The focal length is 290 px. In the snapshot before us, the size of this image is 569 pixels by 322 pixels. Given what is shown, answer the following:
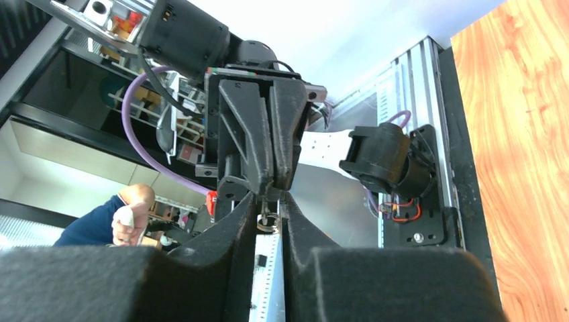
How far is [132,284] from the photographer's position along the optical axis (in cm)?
3.5

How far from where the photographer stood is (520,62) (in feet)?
1.303

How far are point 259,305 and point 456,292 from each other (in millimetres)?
777

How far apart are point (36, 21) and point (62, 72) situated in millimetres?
632

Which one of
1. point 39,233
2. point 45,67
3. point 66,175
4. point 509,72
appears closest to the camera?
point 509,72

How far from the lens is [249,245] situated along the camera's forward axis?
0.120m

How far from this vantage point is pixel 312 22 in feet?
1.936

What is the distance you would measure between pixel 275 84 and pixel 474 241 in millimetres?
363

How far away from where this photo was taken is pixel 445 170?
432mm

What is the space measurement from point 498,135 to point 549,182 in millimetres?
88

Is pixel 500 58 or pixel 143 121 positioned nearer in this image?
pixel 500 58

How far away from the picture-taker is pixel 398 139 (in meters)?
0.372

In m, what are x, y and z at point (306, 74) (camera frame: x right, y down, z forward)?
(0.062, -0.211, 0.715)

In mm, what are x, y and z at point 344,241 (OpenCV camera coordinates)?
(121, 159, 554)

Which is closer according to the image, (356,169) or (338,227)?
(356,169)

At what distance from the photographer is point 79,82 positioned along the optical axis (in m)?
3.871

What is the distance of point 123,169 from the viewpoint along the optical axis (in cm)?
399.0
